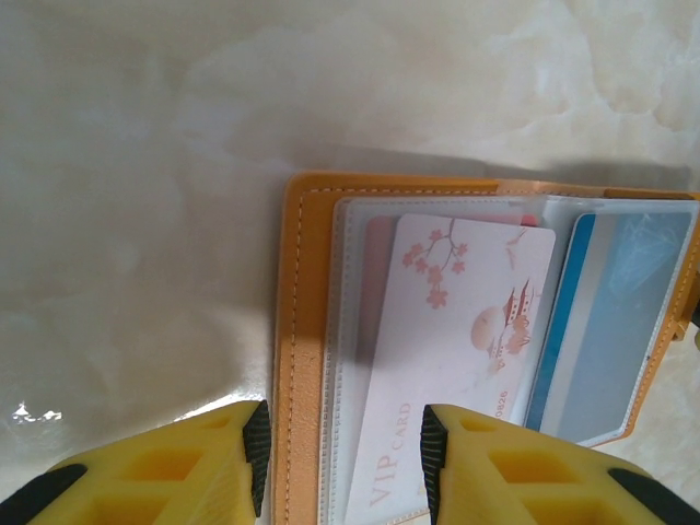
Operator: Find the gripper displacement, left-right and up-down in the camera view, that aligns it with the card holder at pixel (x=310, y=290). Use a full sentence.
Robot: Aiming the tool tip at the card holder at pixel (x=310, y=290) without moving forward requires 0.3 inches left and 1.0 inches up.
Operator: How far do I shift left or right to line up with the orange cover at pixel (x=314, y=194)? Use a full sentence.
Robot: Taken left-right from the claw, the orange cover at pixel (x=314, y=194) is located 0.3 inches left.
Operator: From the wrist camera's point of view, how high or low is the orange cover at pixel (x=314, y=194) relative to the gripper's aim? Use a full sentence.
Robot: In end-effector coordinates, the vertical delta from the gripper's pointing axis to the orange cover at pixel (x=314, y=194) is 1.8 inches up.
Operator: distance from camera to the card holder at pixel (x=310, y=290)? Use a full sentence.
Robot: The distance from the camera to the card holder at pixel (x=310, y=290) is 3.8 inches.
